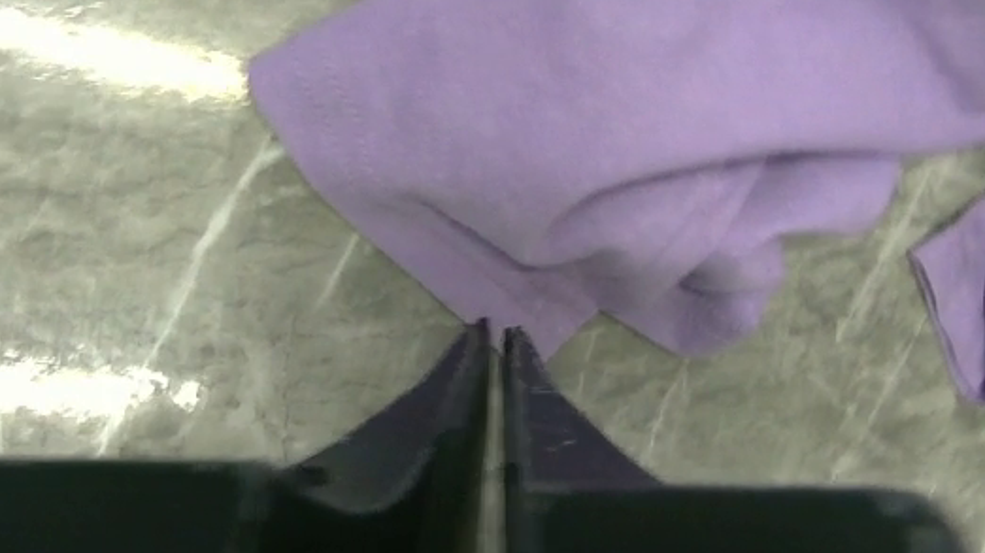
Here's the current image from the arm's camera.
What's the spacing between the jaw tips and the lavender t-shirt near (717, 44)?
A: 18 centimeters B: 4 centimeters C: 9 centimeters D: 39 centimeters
C: 9 centimeters
